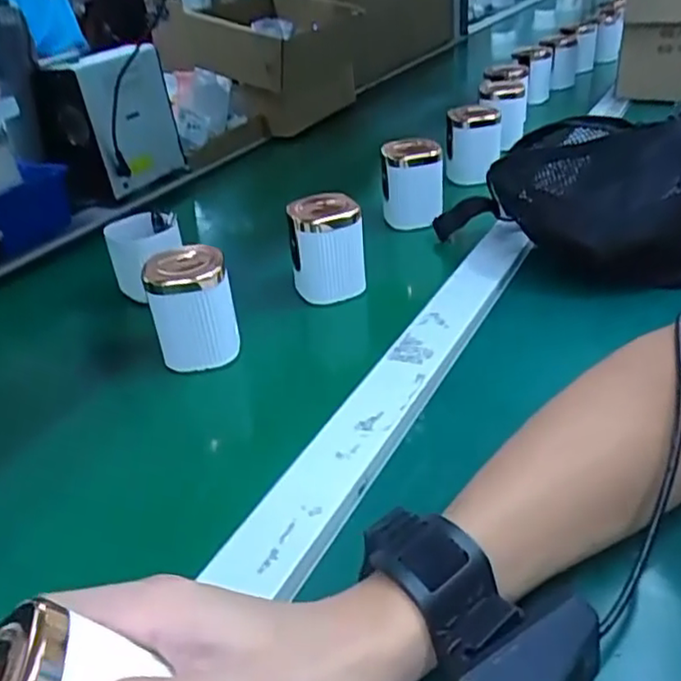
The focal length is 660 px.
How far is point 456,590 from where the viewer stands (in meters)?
0.245

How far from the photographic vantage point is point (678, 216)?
50.4 centimetres

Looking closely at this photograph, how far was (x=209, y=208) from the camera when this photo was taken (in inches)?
33.43

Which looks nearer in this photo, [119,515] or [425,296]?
[119,515]

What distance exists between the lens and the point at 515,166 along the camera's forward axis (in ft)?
1.817

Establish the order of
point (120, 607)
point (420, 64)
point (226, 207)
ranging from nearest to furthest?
point (120, 607) → point (226, 207) → point (420, 64)

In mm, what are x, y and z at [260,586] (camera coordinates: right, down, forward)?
(-37, 114, 306)

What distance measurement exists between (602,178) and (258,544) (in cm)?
37.5

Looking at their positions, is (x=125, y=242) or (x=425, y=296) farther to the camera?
(x=425, y=296)

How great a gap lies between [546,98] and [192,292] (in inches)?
30.97

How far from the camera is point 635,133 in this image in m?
0.499

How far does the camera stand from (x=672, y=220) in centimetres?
50.4

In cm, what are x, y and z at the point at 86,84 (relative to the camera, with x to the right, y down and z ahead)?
(-25.8, -25.9, 66.8)

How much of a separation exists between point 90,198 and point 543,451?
61.8 centimetres

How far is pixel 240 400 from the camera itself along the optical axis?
0.501m

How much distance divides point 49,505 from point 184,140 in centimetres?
55.6

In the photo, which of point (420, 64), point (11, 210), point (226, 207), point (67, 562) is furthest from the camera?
point (420, 64)

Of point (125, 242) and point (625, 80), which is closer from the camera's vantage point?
point (125, 242)

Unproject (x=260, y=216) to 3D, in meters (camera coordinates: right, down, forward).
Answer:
(-0.108, -0.167, 0.884)

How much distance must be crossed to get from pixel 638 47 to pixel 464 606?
88.4 cm

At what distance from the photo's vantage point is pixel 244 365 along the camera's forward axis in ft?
1.648

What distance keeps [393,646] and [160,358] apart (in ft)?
0.980

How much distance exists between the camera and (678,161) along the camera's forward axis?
0.499 m
